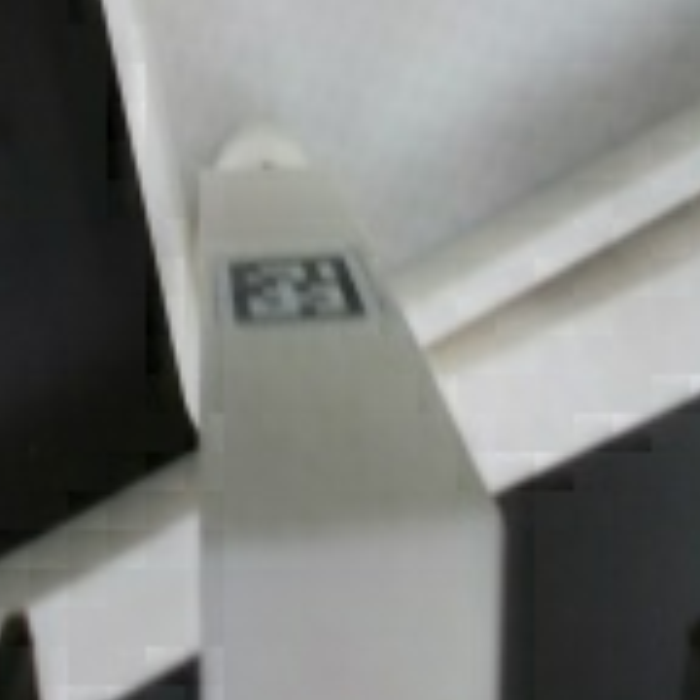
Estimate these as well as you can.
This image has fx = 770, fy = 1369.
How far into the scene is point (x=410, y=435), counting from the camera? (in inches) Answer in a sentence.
Point (x=410, y=435) has a depth from the camera of 3.7 inches.
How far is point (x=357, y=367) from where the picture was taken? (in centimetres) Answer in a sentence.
From where the picture was taken, point (x=357, y=367) is about 10.7 centimetres away.
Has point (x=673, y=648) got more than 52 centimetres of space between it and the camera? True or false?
False
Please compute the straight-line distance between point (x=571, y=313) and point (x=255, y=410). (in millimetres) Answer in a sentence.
distance from point (x=571, y=313) to point (x=255, y=410) is roughly 123 millimetres
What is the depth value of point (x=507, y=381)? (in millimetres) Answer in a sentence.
The range from the camera to point (x=507, y=381) is 199 millimetres.
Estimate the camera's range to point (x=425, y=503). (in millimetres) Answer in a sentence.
Point (x=425, y=503) has a depth from the camera of 83 millimetres.
